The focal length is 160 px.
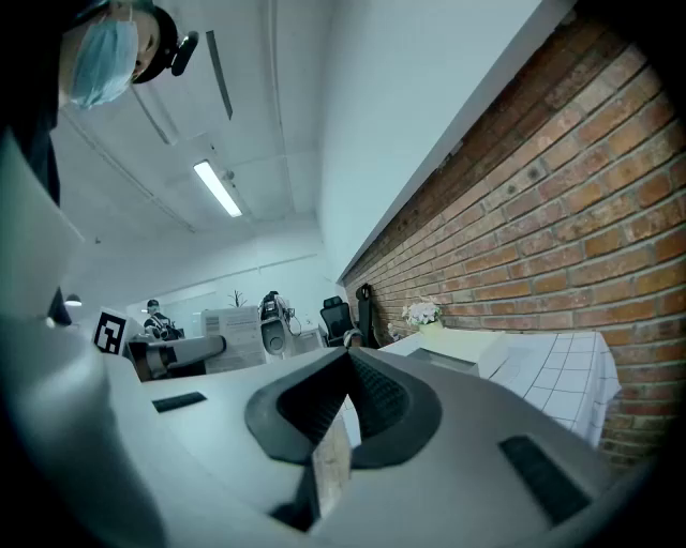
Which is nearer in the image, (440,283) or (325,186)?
(440,283)

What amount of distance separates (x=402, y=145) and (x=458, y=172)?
0.249 meters

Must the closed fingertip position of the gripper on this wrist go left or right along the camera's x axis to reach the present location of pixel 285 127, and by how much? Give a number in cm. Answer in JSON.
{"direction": "left", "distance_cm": 73.5}

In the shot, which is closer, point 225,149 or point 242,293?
point 225,149

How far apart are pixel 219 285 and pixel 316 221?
2.593 m

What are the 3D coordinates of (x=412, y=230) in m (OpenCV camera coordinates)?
(0.380, -0.231, 0.871)

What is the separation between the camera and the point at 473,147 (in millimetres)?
389

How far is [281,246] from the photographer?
132.20 inches

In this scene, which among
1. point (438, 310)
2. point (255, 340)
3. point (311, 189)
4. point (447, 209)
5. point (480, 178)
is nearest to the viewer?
point (255, 340)

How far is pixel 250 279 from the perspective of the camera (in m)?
3.104

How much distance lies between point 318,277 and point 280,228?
1.446 meters

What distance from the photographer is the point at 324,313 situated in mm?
2851

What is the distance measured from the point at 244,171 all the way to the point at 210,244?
7.082 feet

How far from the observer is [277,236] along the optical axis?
340.5 cm

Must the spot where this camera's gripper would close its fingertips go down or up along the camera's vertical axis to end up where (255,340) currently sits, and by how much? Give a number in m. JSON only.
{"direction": "down", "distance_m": 0.047}

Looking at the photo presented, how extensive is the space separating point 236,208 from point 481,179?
3.348 meters

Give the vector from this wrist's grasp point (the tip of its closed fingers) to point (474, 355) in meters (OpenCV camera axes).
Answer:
(0.330, 0.160, 0.208)

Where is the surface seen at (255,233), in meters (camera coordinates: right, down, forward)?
(-2.030, -0.846, 3.350)

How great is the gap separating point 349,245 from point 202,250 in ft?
12.229

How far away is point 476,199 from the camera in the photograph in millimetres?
459

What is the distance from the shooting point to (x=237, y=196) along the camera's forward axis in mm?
2460

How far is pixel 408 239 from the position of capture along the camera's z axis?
0.921 metres

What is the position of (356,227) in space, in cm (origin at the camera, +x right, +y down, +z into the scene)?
(9.1, -36.3, 131.2)

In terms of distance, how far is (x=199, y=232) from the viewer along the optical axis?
315.6cm

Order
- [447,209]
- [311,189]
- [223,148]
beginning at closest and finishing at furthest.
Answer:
[447,209]
[223,148]
[311,189]

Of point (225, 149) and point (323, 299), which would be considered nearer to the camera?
point (225, 149)

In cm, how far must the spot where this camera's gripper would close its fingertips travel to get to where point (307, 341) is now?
285.2
